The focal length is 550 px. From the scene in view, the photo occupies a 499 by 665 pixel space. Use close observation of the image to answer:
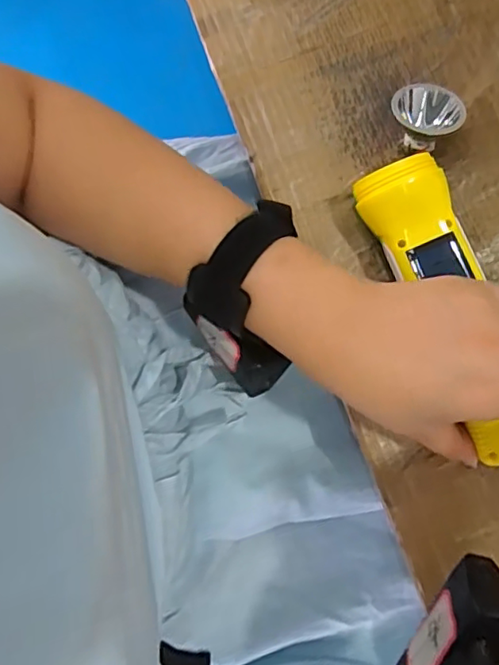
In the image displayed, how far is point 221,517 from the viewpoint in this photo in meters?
0.375

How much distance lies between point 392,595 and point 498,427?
175mm

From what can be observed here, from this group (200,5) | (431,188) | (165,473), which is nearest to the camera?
(431,188)

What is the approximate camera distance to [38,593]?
0.194 meters

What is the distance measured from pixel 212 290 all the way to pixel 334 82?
0.533ft

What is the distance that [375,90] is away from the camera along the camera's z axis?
329 millimetres

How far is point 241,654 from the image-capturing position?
1.341 ft

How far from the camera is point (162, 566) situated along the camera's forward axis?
315 mm

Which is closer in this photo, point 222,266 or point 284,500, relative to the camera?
point 222,266

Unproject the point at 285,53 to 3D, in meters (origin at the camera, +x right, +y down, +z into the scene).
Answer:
(0.023, -0.185, 0.335)

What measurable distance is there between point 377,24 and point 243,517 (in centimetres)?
32.3

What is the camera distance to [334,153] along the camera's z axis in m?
0.331

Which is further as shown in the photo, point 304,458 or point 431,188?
point 304,458

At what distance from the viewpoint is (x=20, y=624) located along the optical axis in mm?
191

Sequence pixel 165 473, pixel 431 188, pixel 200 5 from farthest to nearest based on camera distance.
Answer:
pixel 200 5, pixel 165 473, pixel 431 188

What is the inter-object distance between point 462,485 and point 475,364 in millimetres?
105

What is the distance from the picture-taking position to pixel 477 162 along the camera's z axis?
0.317m

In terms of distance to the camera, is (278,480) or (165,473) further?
(278,480)

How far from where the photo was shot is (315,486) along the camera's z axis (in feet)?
1.248

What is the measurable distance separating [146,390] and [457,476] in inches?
6.91

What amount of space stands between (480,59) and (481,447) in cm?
23.6

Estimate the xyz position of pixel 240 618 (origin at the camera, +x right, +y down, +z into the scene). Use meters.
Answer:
(0.001, 0.169, 0.413)

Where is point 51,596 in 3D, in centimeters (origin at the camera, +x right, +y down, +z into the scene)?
(-5.4, 7.1, 19.6)
